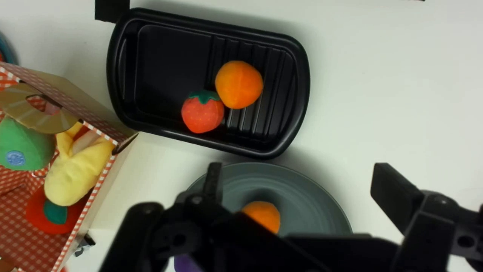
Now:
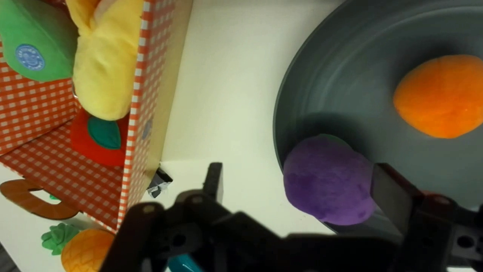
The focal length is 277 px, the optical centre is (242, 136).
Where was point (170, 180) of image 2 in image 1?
[93, 243]
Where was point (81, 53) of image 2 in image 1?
[57, 167]
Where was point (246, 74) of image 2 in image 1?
[163, 183]
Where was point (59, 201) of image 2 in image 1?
[0, 257]
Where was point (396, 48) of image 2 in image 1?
[243, 189]
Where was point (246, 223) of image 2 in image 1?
on the gripper
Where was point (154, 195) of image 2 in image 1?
[76, 255]
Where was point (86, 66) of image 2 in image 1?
[58, 176]
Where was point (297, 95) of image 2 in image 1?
hidden
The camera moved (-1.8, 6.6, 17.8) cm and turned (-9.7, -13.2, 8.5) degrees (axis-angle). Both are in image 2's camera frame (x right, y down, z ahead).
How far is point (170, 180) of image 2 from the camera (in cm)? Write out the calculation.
In image 1: (93, 243)
Lens distortion: small
Without the rotation = (93, 243) rotated by (9.7, 13.2, -8.5) degrees = (184, 199)
Shift in y = 199 - 180 = 19 px
Pixels from centre = 199 - 136 = 63 px
Depth = (focal length · move down - pixels from centre · move ahead) / shift = (277 · 6.6 - 63 · 17.8) / 19 = (1828.2 - 1121.4) / 19 = 706.8 / 19 = 37.2 cm
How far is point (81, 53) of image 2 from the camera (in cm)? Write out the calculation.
In image 1: (57, 167)
Lens distortion: small
Without the rotation = (57, 167) rotated by (9.7, 13.2, -8.5) degrees = (142, 138)
Shift in y = 138 - 53 = 85 px
Pixels from centre = 138 - 136 = 2 px
Depth = (focal length · move down - pixels from centre · move ahead) / shift = (277 · 6.6 - 2 · 17.8) / 85 = (1828.2 - 35.6) / 85 = 1792.6 / 85 = 21.1 cm
